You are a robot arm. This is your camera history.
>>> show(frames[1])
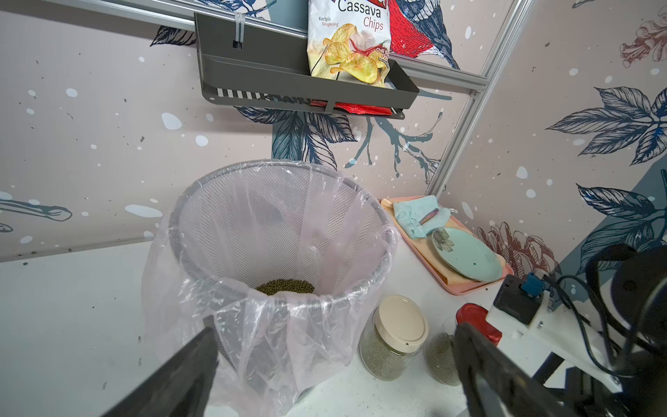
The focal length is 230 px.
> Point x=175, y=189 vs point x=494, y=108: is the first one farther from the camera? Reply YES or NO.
NO.
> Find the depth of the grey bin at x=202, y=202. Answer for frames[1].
About 269 millimetres.
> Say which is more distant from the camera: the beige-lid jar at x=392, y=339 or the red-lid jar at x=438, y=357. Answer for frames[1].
The red-lid jar.
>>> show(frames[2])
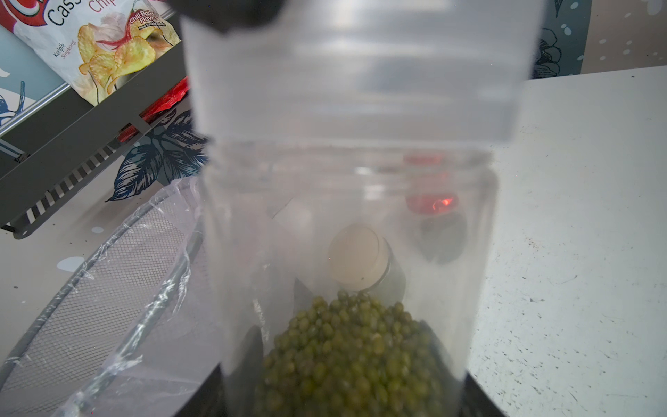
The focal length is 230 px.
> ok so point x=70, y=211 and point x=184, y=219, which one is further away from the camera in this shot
Point x=70, y=211.
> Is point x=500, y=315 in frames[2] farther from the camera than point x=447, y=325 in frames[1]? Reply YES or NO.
NO.
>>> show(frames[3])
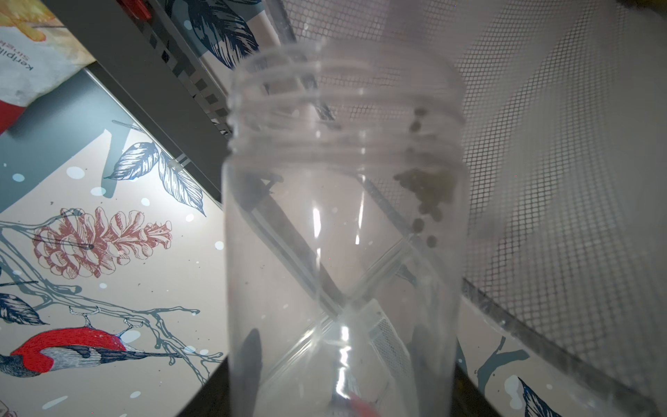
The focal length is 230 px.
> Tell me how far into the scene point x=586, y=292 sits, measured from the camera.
About 102 millimetres.
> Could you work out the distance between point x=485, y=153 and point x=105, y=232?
About 499 millimetres.
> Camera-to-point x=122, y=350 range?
About 434 millimetres.
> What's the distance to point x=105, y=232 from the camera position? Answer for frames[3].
About 357 millimetres.
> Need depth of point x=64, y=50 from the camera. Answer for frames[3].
About 211 millimetres.
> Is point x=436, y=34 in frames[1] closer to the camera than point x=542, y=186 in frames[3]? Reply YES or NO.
NO.
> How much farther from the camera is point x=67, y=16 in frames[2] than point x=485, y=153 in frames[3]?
158 millimetres.
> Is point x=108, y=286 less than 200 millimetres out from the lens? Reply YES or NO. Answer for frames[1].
NO.
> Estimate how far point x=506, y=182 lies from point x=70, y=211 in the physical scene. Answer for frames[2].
About 765 millimetres.
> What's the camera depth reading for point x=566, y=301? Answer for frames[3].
About 106 millimetres.
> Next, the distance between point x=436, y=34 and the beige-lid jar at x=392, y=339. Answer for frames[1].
About 684 millimetres.
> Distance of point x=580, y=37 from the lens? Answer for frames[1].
About 562 millimetres.
